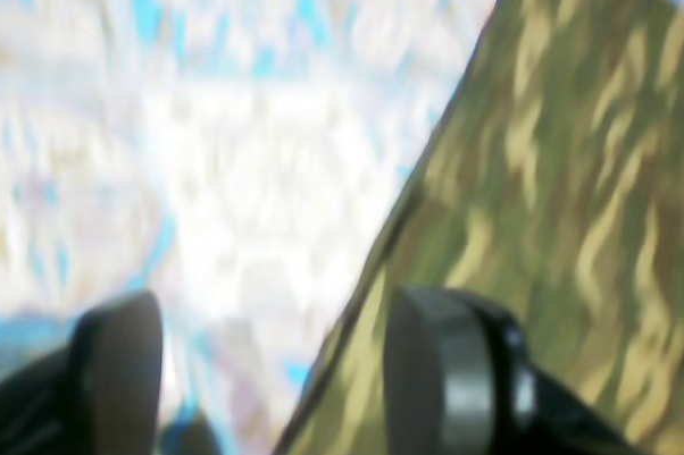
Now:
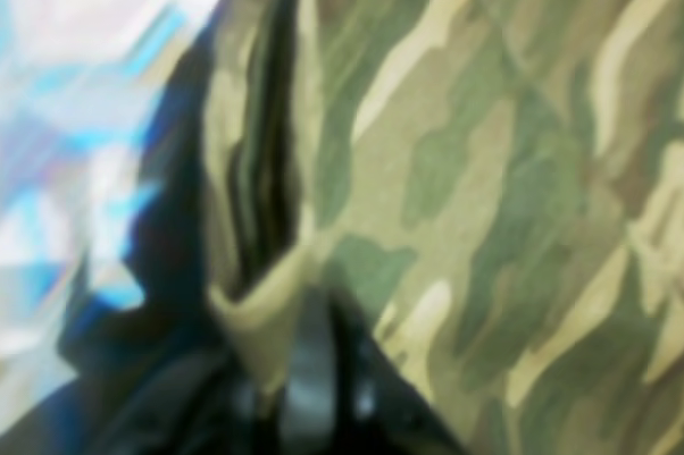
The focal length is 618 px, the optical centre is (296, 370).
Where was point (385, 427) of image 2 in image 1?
on the gripper
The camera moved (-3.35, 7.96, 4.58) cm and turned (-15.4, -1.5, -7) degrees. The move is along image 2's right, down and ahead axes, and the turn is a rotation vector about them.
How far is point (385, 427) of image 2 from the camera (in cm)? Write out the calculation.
In image 1: it moves with the camera, so can't triangulate
Estimated depth ≈ 8.5 cm
